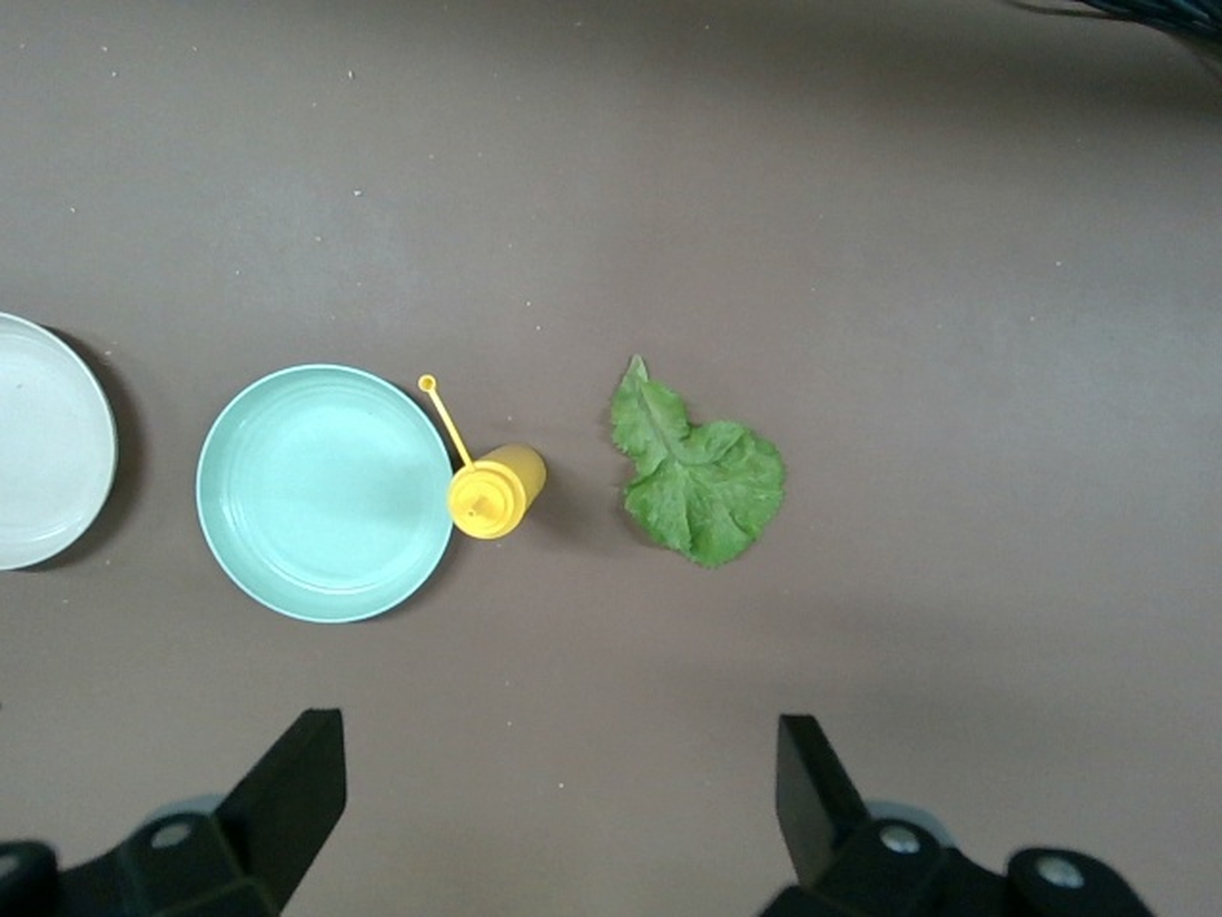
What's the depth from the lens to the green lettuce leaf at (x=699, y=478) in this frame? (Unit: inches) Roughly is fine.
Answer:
22 inches.
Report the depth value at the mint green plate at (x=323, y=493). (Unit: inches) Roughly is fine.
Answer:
23 inches.
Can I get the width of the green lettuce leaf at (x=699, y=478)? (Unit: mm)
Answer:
99 millimetres.
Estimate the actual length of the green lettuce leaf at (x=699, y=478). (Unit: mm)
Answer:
144 millimetres.
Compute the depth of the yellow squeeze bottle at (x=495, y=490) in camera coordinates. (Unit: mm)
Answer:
432 millimetres.
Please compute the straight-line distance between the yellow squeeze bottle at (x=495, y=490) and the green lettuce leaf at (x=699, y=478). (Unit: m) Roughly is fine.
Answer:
0.19 metres.
